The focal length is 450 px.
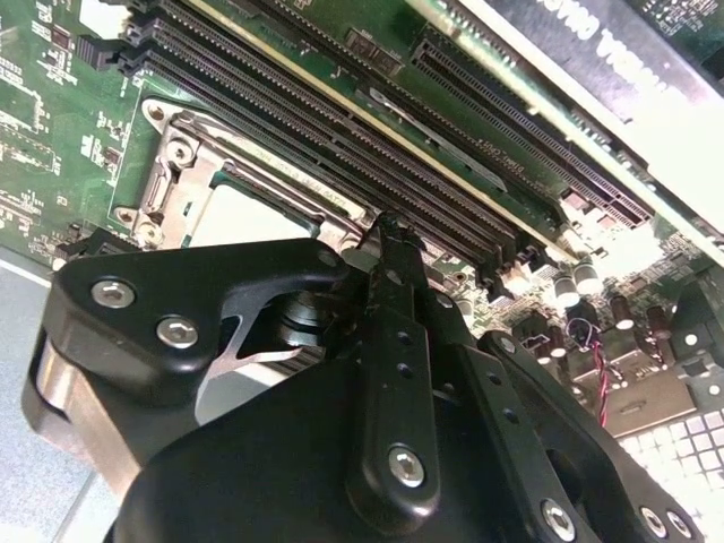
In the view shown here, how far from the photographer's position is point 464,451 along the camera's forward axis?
78mm

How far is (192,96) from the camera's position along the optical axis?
141mm

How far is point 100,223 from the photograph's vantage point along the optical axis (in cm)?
19.0

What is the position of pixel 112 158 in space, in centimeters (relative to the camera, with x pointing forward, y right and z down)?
(16.5, -9.1, -4.1)

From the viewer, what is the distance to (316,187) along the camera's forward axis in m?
0.160

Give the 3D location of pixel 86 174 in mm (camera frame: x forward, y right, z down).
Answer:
(173, -106, -37)

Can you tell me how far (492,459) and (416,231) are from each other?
10.2cm

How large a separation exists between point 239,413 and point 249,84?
104mm

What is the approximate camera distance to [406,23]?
11.9 cm

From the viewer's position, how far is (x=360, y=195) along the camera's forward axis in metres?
0.158

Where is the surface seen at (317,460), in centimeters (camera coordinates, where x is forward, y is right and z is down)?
(6.5, -0.6, 2.8)

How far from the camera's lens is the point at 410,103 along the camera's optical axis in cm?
13.1

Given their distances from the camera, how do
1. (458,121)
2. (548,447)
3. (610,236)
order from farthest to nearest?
(610,236) → (458,121) → (548,447)

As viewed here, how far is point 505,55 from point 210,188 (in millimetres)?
125

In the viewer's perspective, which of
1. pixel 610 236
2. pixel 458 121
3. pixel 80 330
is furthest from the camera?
pixel 610 236

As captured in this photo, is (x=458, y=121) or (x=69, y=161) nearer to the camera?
(x=458, y=121)

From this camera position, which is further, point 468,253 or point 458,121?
point 468,253

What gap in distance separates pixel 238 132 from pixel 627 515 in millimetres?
143

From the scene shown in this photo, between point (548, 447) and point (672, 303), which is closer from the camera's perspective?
point (548, 447)

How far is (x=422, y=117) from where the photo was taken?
0.428 ft

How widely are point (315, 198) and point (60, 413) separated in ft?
0.348

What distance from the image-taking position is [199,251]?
91 millimetres

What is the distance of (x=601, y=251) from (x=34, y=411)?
16.9cm
